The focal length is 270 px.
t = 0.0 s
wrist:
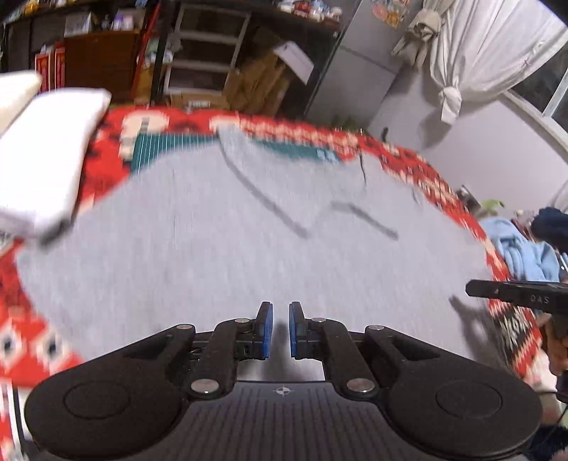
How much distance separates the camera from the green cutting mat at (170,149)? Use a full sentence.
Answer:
From the lens, the green cutting mat at (170,149) is about 28.1 centimetres away.
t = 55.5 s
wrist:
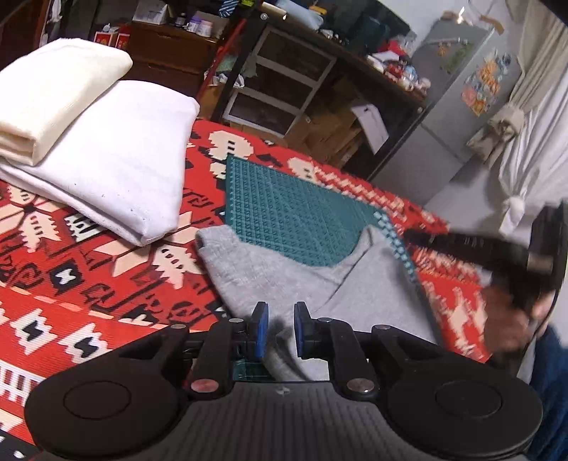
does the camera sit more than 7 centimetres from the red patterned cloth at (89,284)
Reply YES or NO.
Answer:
YES
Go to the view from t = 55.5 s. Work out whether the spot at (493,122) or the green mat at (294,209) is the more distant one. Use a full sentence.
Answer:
As for the spot at (493,122) and the green mat at (294,209), the farther away is the spot at (493,122).
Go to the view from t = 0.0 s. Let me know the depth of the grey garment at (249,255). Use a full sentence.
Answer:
The camera is separated from the grey garment at (249,255) by 22.2 centimetres.
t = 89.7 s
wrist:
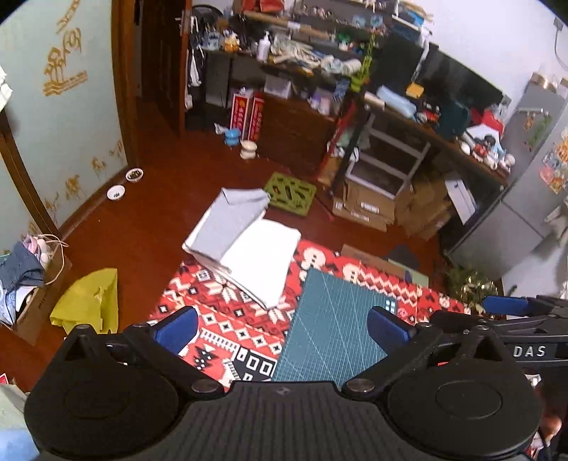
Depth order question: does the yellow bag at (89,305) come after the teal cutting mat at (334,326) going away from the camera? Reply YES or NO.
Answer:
YES
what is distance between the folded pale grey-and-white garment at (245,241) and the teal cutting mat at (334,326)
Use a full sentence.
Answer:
The teal cutting mat at (334,326) lies at a distance from the folded pale grey-and-white garment at (245,241) of about 32.5 centimetres.
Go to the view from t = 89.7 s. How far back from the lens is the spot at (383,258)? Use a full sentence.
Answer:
The spot at (383,258) appears at a camera distance of 148.9 centimetres.
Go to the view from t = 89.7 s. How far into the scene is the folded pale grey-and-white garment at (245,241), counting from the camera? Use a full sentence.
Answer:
The range from the camera to the folded pale grey-and-white garment at (245,241) is 70.7 centimetres.
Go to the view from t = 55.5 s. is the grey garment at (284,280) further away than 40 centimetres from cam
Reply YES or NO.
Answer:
NO
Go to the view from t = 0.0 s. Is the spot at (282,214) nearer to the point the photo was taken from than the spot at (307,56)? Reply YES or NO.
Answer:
YES
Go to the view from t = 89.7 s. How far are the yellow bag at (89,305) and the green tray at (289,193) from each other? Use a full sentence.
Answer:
The straight-line distance between the yellow bag at (89,305) and the green tray at (289,193) is 127.2 centimetres.
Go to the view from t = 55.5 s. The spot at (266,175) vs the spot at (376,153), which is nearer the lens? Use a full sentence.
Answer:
In the depth comparison of the spot at (266,175) and the spot at (376,153), the closer one is the spot at (266,175).
